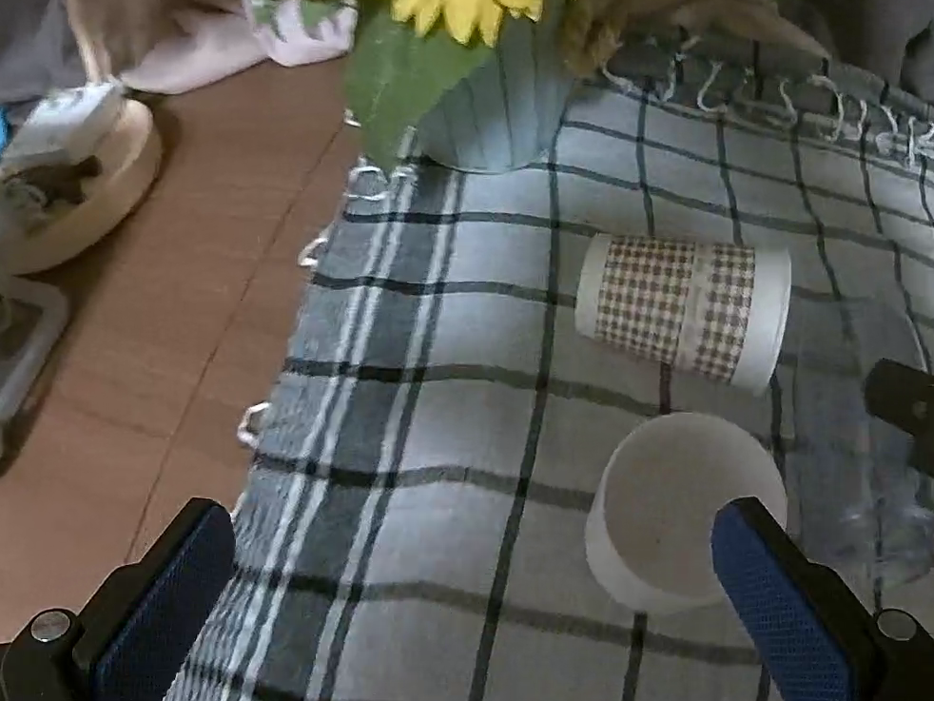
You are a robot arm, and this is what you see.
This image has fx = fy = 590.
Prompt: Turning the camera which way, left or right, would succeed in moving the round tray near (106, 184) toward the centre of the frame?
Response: Left

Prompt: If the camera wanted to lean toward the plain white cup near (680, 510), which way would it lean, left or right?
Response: Right

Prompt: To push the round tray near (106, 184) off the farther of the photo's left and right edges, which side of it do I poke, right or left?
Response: Left

